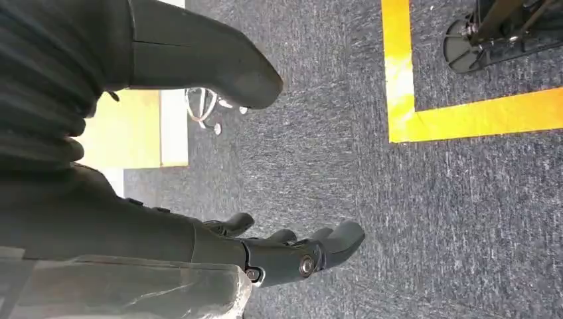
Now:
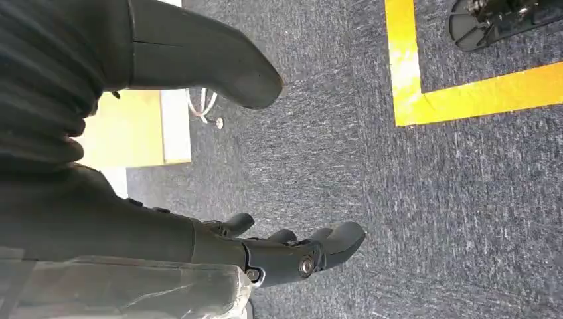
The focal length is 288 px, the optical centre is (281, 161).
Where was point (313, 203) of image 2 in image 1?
[306, 213]
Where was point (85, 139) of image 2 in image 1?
[86, 139]
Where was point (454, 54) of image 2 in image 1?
[448, 75]
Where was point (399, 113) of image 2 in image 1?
[393, 130]
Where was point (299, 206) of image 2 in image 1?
[292, 215]
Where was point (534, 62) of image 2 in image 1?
[524, 87]
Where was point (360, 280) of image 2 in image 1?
[350, 293]
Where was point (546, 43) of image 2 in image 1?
[536, 70]
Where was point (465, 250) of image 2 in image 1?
[452, 268]
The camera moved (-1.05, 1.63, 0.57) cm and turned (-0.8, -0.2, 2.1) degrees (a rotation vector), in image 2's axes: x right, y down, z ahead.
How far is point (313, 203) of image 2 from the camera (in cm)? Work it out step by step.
In image 1: (306, 213)
Lens distortion: small
With the camera's turn undone = (306, 213) rotated by (0.8, 0.2, -2.1) degrees = (309, 208)
Shift in y = 208 - 203 = 5 px, too small to triangulate
Estimated depth ≈ 77.0 cm
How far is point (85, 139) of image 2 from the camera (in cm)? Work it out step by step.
In image 1: (86, 139)
Lens distortion: small
With the camera's turn undone = (86, 139) rotated by (0.8, 0.2, -2.1) degrees = (87, 142)
Shift in y = 142 - 139 = 3 px, too small to triangulate
Estimated depth ≈ 116.0 cm
